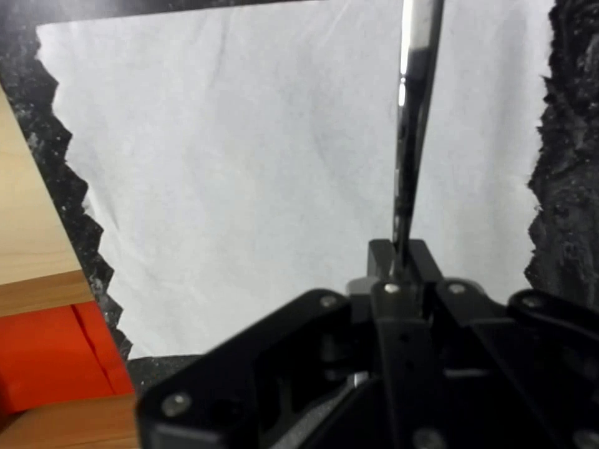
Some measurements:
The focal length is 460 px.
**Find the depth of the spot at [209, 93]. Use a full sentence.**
The distance between the lens and the spot at [209, 93] is 232 millimetres.

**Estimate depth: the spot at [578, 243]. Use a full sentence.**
The spot at [578, 243] is at a depth of 250 millimetres.

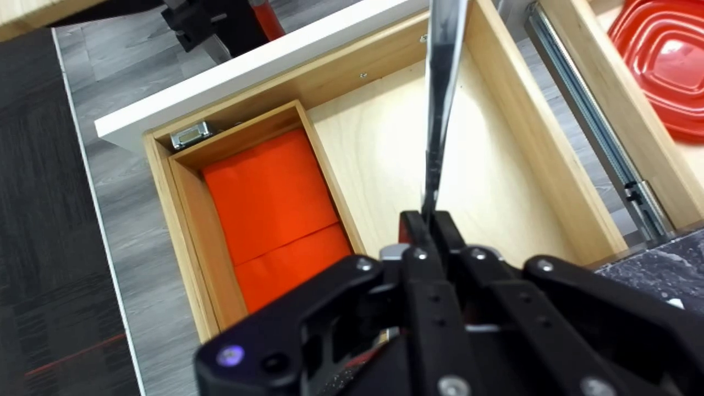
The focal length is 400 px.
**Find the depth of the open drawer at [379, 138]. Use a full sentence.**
The distance between the lens and the open drawer at [379, 138] is 473 millimetres.

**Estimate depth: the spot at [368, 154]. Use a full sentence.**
The spot at [368, 154] is at a depth of 471 millimetres.

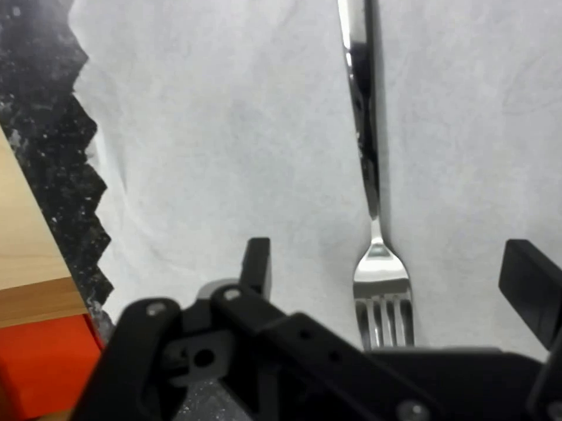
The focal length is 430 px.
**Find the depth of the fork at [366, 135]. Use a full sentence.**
The distance between the lens and the fork at [366, 135] is 168 millimetres.

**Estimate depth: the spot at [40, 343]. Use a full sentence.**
The spot at [40, 343] is at a depth of 429 millimetres.

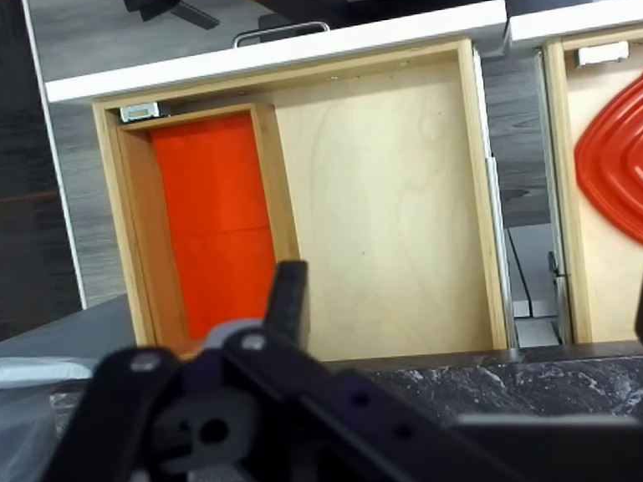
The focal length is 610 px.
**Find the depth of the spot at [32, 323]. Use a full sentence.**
The distance between the lens and the spot at [32, 323] is 1705 millimetres.

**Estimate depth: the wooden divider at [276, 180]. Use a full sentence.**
The wooden divider at [276, 180] is at a depth of 653 millimetres.

